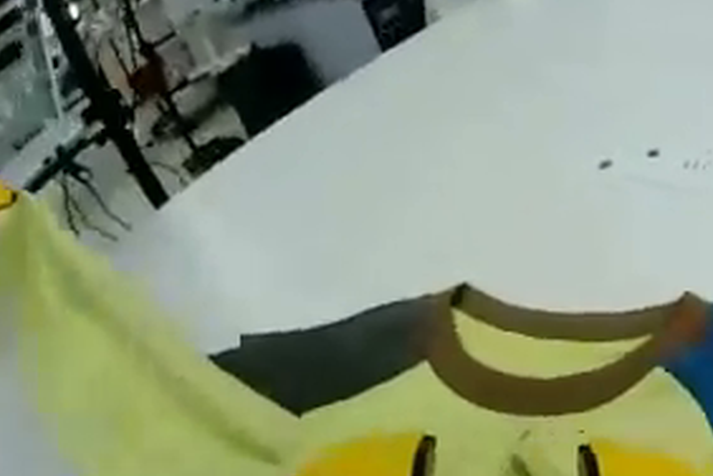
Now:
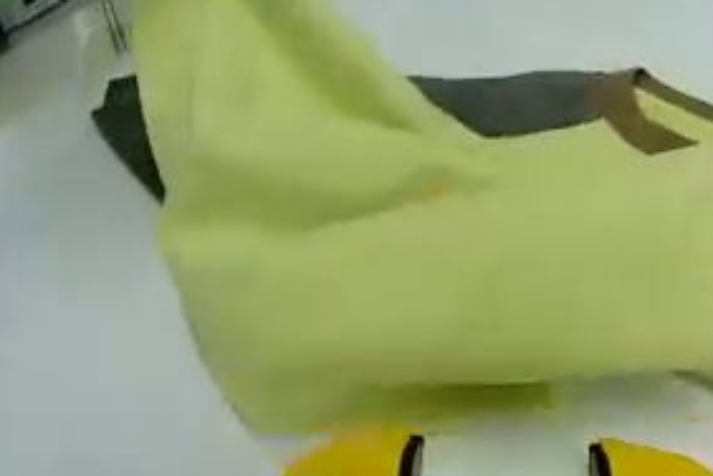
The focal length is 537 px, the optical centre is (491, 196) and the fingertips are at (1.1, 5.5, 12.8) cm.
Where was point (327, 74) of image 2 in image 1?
[171, 389]
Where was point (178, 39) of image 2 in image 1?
[60, 368]
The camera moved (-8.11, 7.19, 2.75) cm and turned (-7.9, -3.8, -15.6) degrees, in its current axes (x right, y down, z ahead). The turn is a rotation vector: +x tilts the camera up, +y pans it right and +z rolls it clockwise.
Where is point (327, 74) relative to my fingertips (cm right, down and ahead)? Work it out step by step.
Match in image 1: (171, 389)
Lens distortion: too large to triangulate
Depth by eye ≈ 20.3 cm
Right of the camera ≈ -6.5 cm
Down from the camera ≈ -4.8 cm
From the fingertips = (right, down, depth) - fingertips = (-6.5, -4.8, 20.3) - (1.1, 5.5, 12.8) = (-7.6, -10.3, 7.5) cm
Between the fingers? no
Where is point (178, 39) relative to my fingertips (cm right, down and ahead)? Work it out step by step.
Match in image 1: (60, 368)
Lens distortion: too large to triangulate
Depth by eye ≈ 18.3 cm
Right of the camera ≈ -12.6 cm
Down from the camera ≈ -6.3 cm
From the fingertips = (right, down, depth) - fingertips = (-12.6, -6.3, 18.3) - (1.1, 5.5, 12.8) = (-13.7, -11.8, 5.5) cm
Between the fingers? no
